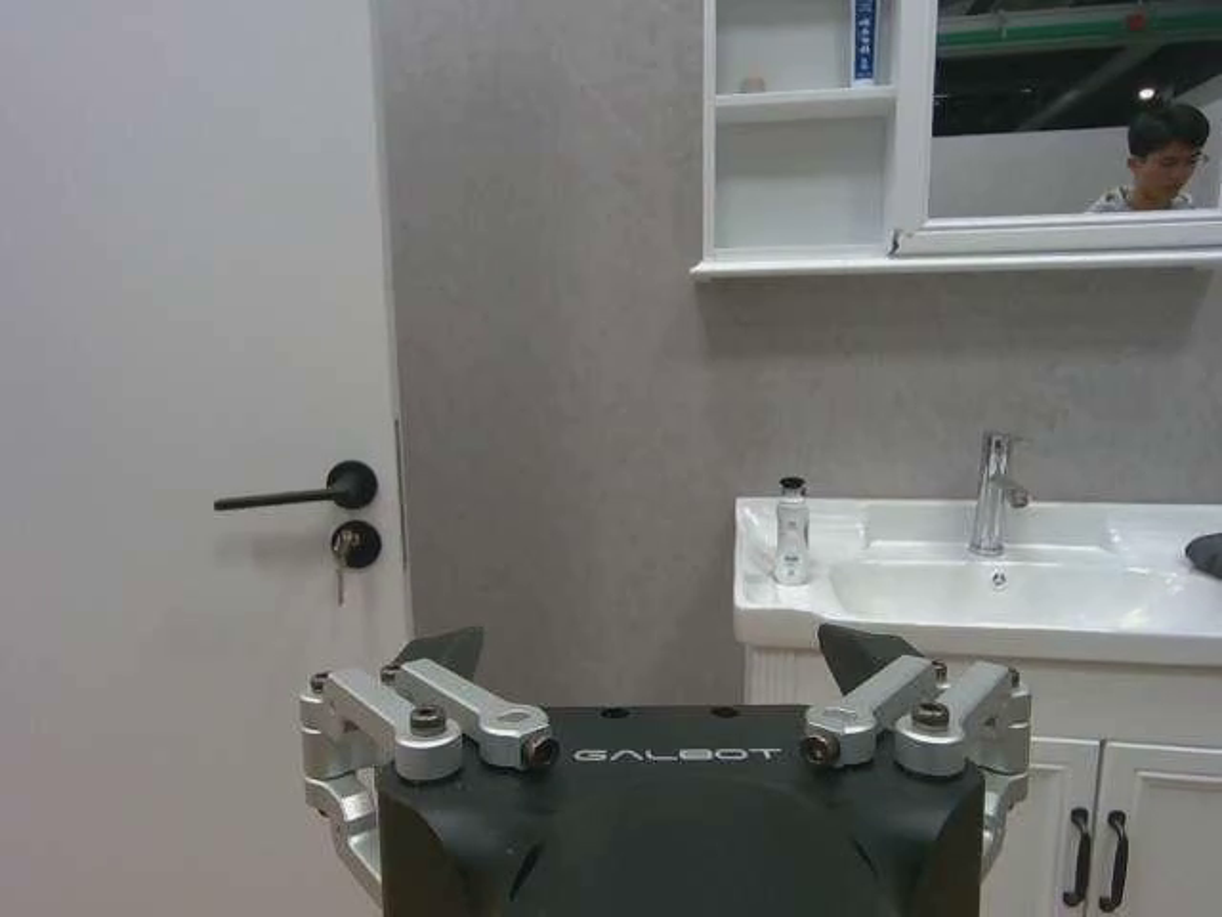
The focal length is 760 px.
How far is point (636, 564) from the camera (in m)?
1.33
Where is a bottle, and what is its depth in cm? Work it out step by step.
Pixel: (791, 572)
Edge pixels: (791, 478), (791, 583)
Size in the image = 583 - 478 = 105 px
Real size ≈ 14.5 cm
Depth = focal length · real size / size in the image = 760 · 14.5 / 105 = 105.0 cm
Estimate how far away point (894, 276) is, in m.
1.19
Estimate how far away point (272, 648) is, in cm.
83.9
